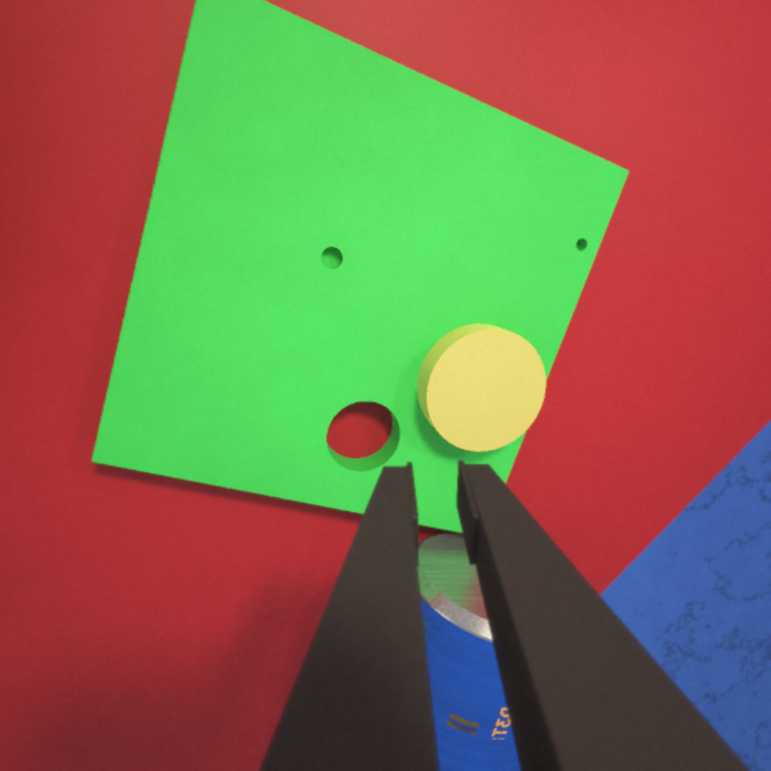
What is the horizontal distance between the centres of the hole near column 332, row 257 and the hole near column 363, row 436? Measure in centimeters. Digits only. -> 7
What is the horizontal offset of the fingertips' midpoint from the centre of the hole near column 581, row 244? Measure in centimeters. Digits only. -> 11
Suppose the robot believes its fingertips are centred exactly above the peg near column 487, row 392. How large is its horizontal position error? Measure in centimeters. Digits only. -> 5
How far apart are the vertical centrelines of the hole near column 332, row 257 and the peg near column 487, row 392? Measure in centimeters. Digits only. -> 8
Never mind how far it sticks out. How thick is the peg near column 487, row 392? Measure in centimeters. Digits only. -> 5
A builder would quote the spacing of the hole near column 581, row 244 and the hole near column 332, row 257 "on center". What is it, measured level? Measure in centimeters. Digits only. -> 10
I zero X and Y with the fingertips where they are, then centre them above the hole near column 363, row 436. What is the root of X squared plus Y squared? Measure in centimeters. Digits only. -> 3
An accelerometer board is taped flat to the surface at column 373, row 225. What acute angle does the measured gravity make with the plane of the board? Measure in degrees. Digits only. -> 90
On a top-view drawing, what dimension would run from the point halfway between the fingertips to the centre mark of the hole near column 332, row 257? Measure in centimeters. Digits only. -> 4
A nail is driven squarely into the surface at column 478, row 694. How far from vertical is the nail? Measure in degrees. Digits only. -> 21
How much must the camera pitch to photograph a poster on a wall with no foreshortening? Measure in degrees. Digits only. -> 70
